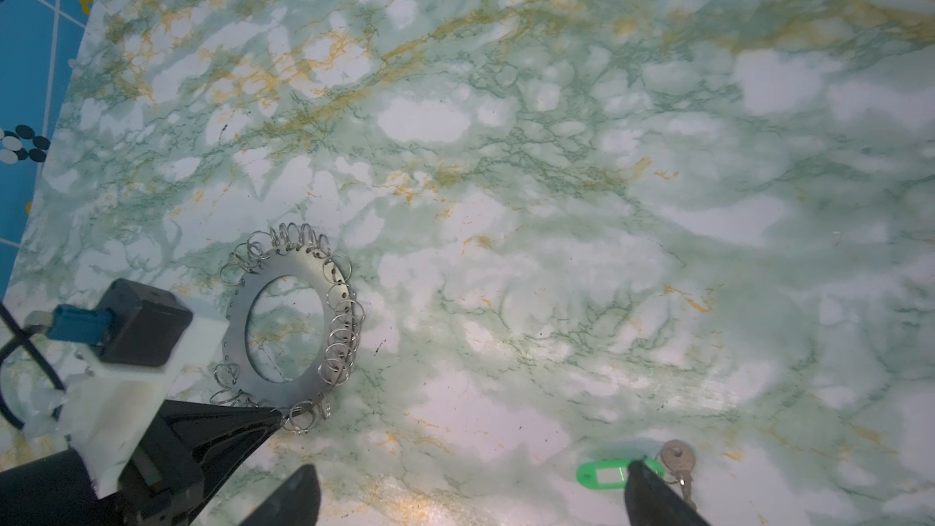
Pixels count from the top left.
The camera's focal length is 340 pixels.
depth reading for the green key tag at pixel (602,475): 20 centimeters
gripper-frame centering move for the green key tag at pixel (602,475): 8 centimeters to the right / 9 centimeters down
